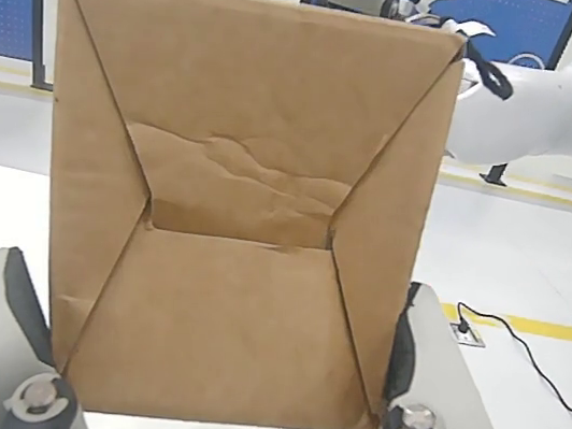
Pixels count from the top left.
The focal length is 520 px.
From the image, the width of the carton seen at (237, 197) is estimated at 7.7 cm.
